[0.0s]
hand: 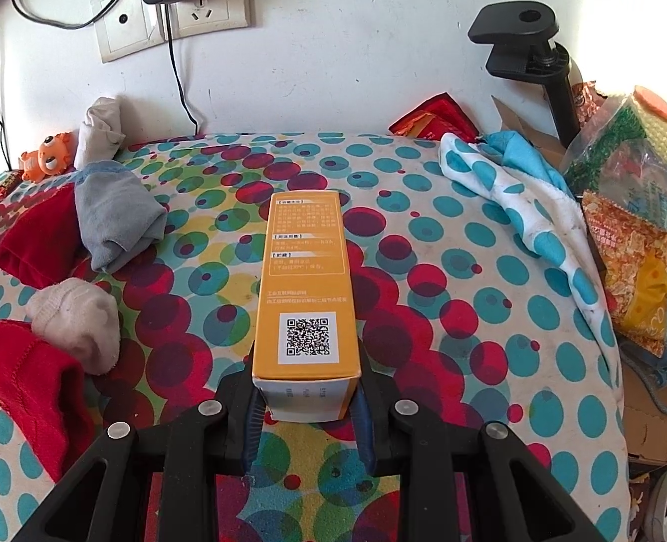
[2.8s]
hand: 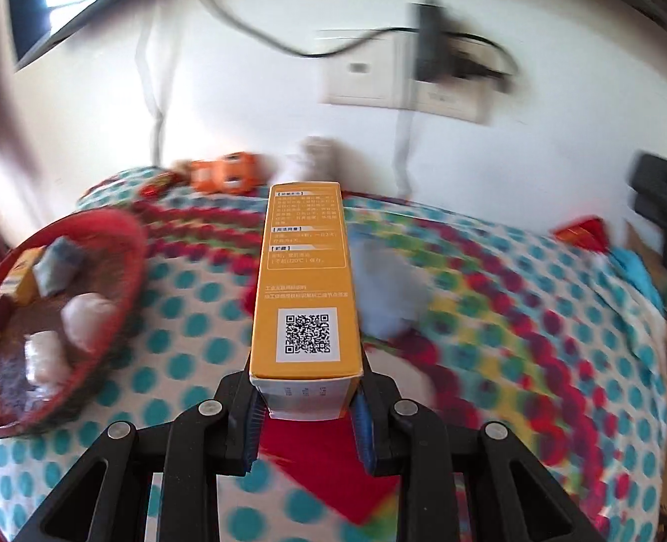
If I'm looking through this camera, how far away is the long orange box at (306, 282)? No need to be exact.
10 cm
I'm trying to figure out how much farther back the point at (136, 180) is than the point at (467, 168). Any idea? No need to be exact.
9 cm
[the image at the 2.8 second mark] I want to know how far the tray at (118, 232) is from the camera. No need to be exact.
33 cm
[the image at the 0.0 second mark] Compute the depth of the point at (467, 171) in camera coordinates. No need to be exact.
22 cm
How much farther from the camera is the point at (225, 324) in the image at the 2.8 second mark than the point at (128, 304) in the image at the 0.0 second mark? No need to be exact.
9 cm
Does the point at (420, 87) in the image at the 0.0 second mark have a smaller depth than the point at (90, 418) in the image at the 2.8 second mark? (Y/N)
N
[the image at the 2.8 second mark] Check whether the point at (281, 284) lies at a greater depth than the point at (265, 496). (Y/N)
N
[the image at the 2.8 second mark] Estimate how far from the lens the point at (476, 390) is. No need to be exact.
20 cm
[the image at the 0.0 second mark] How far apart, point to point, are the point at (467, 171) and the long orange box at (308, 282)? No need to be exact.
19 cm
